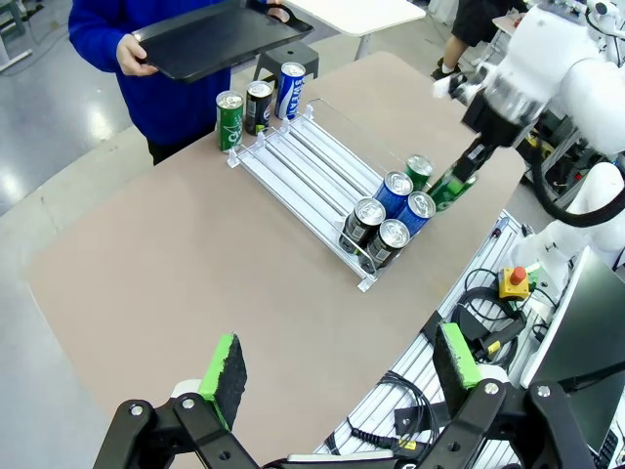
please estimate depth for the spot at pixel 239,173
700 mm
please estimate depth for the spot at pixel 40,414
1032 mm
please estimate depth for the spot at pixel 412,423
657 mm
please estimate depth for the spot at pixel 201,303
569 mm
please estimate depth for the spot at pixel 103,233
584 mm
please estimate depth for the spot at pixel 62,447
1000 mm
